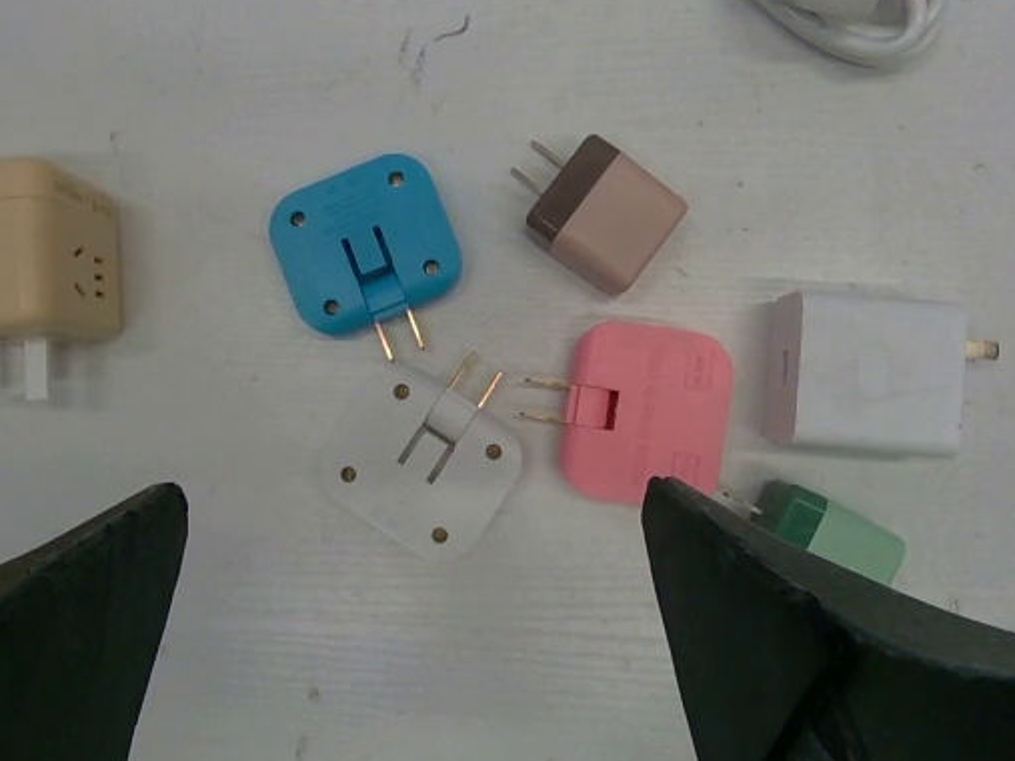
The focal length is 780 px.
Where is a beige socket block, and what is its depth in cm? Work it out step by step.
Pixel: (9, 251)
Opposite edges: (7, 159), (7, 337)
Size in pixels = 337 - 159 = 178 px
Physical size: about 5.9 cm
Depth = focal length * physical size / size in pixels = 780 * 5.9 / 178 = 25.9 cm
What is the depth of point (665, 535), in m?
0.134
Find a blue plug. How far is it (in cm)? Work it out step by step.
Pixel: (363, 237)
Opposite edges: (293, 295), (453, 231)
Size in pixels = sqrt((453 - 293)^2 + (295 - 231)^2) = 172 px
Physical size: about 6.3 cm
Depth = focal length * physical size / size in pixels = 780 * 6.3 / 172 = 28.6 cm
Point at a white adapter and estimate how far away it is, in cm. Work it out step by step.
Pixel: (867, 371)
Opposite edges: (875, 450), (887, 299)
Size in pixels = sqrt((887 - 875)^2 + (450 - 299)^2) = 151 px
Physical size: about 5.1 cm
Depth = focal length * physical size / size in pixels = 780 * 5.1 / 151 = 26.3 cm
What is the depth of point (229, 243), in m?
0.306
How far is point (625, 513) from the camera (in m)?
0.292
